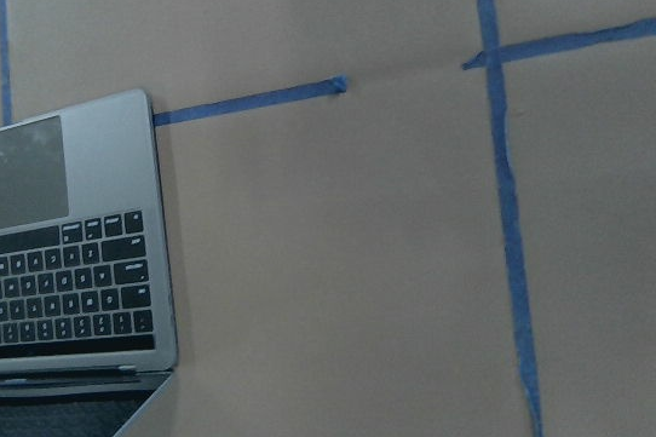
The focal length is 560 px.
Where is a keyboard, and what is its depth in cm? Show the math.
Position in the image: (59, 289)
Edge pixels: (22, 231), (30, 355)
Apparent size = sqrt((30 - 22)^2 + (355 - 231)^2) = 124 px
Physical size: about 10.2 cm
Distance from the camera = focal length * physical size / apparent size = 560 * 10.2 / 124 = 46.1 cm
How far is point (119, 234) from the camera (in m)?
0.43
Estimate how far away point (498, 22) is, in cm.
33.9
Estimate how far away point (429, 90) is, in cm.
35.2
